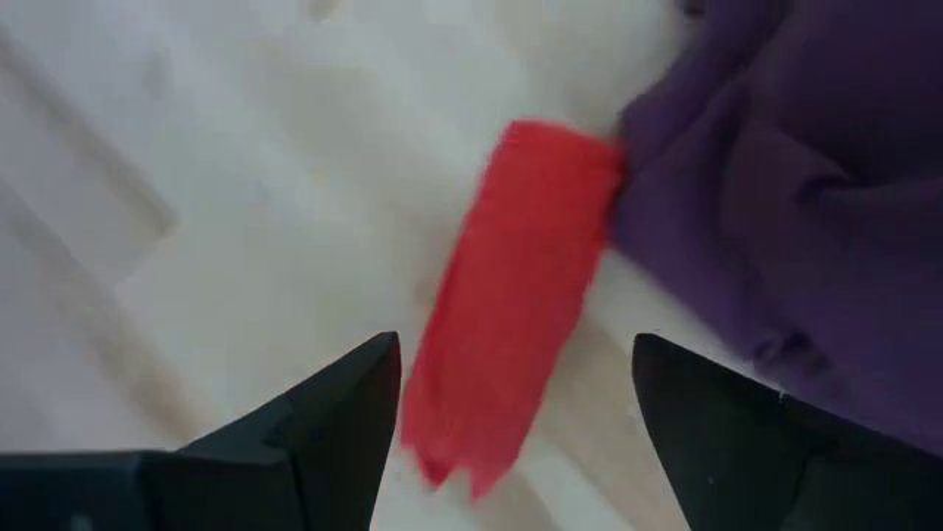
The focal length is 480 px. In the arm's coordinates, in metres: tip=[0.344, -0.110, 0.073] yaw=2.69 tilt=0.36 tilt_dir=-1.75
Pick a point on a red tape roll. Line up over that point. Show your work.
Red tape roll: pixel (507, 347)
Spot straight below the gripper: (521, 325)
Offset right in the picture ≈ -0.005 m
Offset up in the picture ≈ -0.008 m
Picture right, in the arm's axes = (cos(yaw), sin(yaw)) = (cos(2.69), sin(2.69)) = (-0.900, 0.436)
Picture up, in the arm's axes = (-sin(yaw), cos(yaw)) = (-0.436, -0.900)
Move = offset right · picture right + offset up · picture up = -0.005 · (-0.900, 0.436) + (-0.008) · (-0.436, -0.900) = (0.008, 0.005) m
Target = tip + move = (0.344, -0.110) + (0.008, 0.005) = (0.352, -0.105) m
Distance to move = √(0.008² + 0.005²) = 0.009 m
Lined up already (within 0.02 m)? 0.009 < 0.02, so yes
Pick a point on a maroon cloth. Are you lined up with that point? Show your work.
Maroon cloth: pixel (803, 192)
Spot straight below the gripper: (521, 325)
Offset right in the picture ≈ 0.065 m
Offset up in the picture ≈ 0.037 m
Picture right, in the arm's axes = (cos(yaw), sin(yaw)) = (cos(2.69), sin(2.69)) = (-0.900, 0.436)
Picture up, in the arm's axes = (-sin(yaw), cos(yaw)) = (-0.436, -0.900)
Move = offset right · picture right + offset up · picture up = 0.065 · (-0.900, 0.436) + 0.037 · (-0.436, -0.900) = (-0.075, -0.005) m
Target = tip + move = (0.344, -0.110) + (-0.075, -0.005) = (0.269, -0.115) m
Distance to move = √((-0.075)² + (-0.005)²) = 0.075 m
Lined up (within 0.02 m)? 0.075 ≥ 0.02, so no
